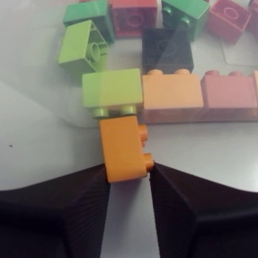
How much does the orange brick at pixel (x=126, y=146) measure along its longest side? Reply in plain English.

Physically, the orange brick at pixel (x=126, y=146) is about 3.1cm in length.

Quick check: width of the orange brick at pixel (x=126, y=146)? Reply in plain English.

The width of the orange brick at pixel (x=126, y=146) is 2.0cm.

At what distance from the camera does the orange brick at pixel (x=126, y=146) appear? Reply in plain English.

The z-distance from the camera to the orange brick at pixel (x=126, y=146) is 9.8cm.

